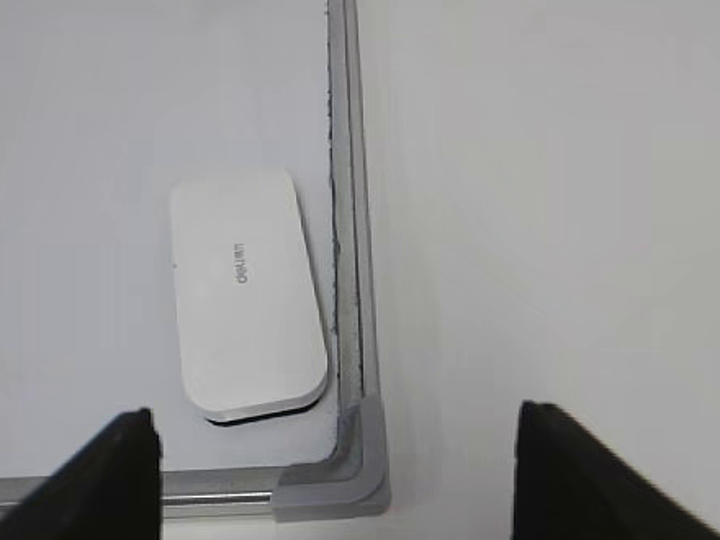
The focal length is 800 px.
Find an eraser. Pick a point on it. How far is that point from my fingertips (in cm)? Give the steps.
Where the fingertips would meet: at (333, 461), depth ≈ 12.1 cm
Eraser: at (247, 292), depth ≈ 37.2 cm
Ahead = object depth − fingertip depth = 37.2 − 12.1 = 25.1 cm
Right of the fingertips ≈ -4.2 cm
Down from the fingertips ≈ -2.6 cm
Straight-line distance = √(ahead² + right² + down²) = √(25.1² + (-4.2)² + (-2.6)²) = 25.6 cm
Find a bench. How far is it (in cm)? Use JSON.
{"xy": [599, 175], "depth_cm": 41.9}
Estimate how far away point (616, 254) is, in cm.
39.0
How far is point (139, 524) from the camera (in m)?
0.107
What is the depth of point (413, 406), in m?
0.351
